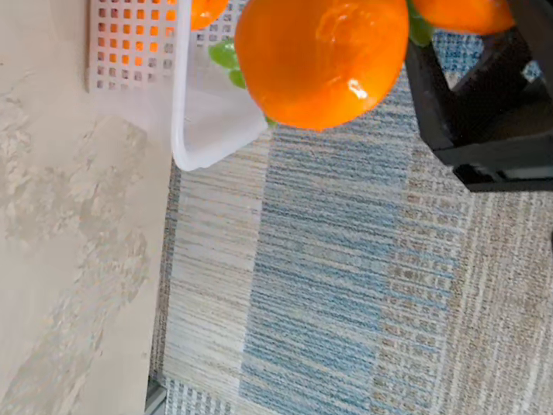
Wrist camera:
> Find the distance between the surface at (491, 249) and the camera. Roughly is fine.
23 inches or so.
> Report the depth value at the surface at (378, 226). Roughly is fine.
Roughly 24 inches from the viewpoint.
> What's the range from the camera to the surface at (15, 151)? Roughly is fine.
The camera is 13 inches from the surface at (15, 151).
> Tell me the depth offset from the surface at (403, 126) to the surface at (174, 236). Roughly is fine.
Approximately 4 inches.
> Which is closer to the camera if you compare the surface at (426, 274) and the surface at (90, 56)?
Looks like the surface at (90, 56).
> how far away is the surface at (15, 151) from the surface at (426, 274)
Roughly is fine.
Approximately 17 inches.
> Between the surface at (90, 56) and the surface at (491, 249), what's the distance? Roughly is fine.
It's about 17 inches.
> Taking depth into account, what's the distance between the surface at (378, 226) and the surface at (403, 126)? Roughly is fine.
They're about 4 inches apart.
